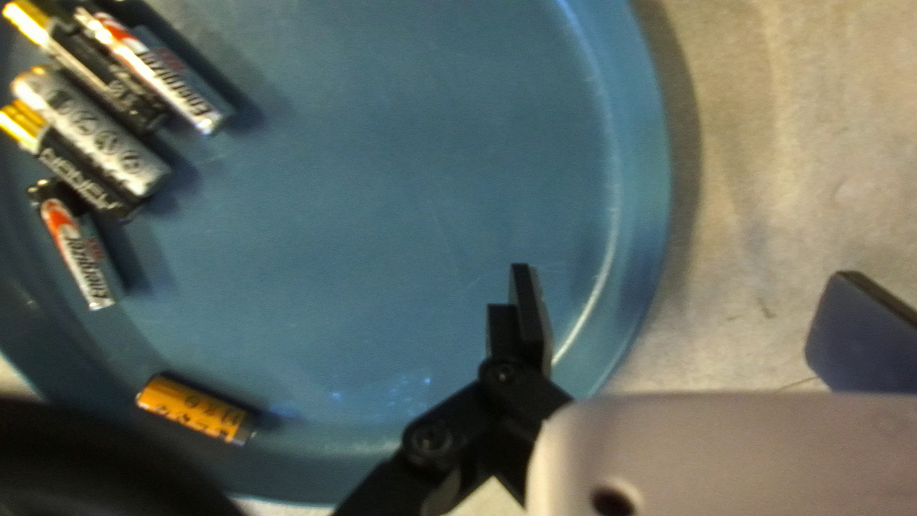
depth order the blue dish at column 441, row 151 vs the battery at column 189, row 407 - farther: battery
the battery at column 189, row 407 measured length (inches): 2
